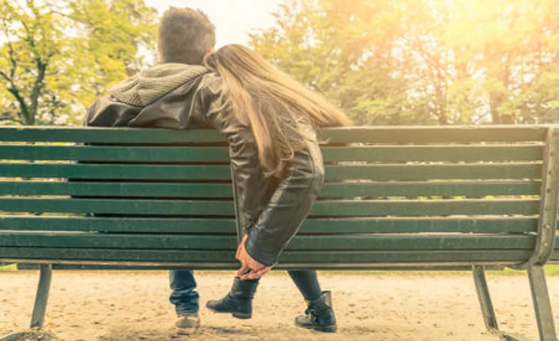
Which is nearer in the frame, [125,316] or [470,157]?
[470,157]

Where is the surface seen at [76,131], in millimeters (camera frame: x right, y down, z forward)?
(-866, -166, 2434)

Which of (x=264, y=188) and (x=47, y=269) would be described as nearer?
(x=264, y=188)

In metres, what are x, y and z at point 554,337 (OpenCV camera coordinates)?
(1.25, 0.76, 2.58)

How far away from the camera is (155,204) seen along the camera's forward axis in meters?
2.49

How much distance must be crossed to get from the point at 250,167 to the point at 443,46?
1768 centimetres

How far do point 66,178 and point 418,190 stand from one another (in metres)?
1.58

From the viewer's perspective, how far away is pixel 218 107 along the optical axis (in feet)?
7.48

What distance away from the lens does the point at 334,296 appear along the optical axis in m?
4.46

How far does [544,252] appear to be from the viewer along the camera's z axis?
2568 mm

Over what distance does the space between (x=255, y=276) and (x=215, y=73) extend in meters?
0.88

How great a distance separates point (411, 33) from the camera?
1947cm

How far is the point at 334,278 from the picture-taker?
527 cm

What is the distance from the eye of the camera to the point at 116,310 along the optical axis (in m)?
3.97

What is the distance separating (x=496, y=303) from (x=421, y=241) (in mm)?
2109

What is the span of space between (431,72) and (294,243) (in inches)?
747

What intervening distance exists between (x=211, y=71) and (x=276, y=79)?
300 mm

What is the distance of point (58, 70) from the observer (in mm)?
12141

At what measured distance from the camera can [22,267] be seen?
283cm

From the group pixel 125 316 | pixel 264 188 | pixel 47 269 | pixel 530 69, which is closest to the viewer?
pixel 264 188

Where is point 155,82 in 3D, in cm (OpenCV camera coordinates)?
(-53, -38, 244)

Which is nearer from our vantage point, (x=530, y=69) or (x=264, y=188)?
(x=264, y=188)

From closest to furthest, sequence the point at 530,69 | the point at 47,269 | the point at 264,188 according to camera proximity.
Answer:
the point at 264,188, the point at 47,269, the point at 530,69
